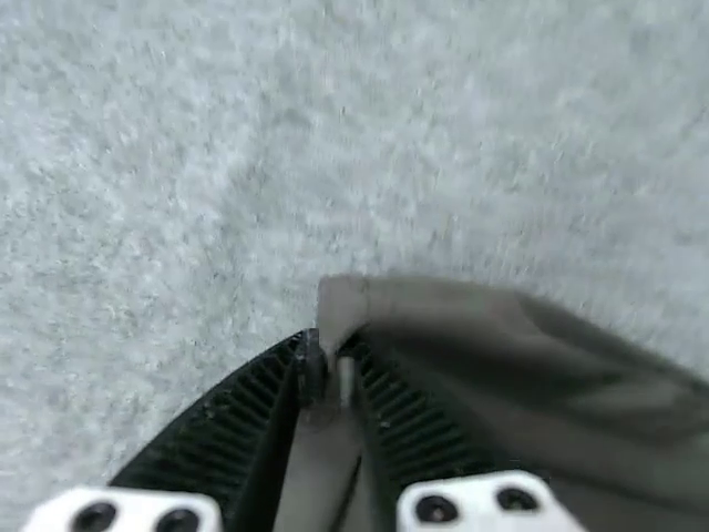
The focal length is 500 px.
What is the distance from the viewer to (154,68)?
0.231m

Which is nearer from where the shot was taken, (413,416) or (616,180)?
(413,416)

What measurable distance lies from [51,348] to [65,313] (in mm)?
15

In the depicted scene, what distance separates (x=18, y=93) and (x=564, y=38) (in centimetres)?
27.0

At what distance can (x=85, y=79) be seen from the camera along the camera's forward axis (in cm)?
22.8

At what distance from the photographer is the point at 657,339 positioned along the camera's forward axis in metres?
0.231

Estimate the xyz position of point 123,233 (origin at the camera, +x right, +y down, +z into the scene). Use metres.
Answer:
(-0.093, -0.011, 0.217)

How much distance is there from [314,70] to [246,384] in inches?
7.02

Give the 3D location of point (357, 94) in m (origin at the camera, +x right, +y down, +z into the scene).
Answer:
(0.008, -0.079, 0.244)

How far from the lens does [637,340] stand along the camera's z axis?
0.752 ft

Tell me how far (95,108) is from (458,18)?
18.4 cm

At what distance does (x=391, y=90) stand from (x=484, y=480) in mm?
206

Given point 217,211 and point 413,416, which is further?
point 217,211

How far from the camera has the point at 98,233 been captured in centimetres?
21.7

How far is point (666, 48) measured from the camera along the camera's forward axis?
10.86 inches

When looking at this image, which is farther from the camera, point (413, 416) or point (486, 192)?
point (486, 192)

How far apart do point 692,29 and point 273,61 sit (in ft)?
0.778

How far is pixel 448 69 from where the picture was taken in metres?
0.255

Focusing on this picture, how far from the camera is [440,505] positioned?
7.4 centimetres

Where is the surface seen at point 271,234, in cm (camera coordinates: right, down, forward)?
(-3.0, -1.1, 21.8)

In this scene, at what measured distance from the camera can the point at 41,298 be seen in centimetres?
21.2
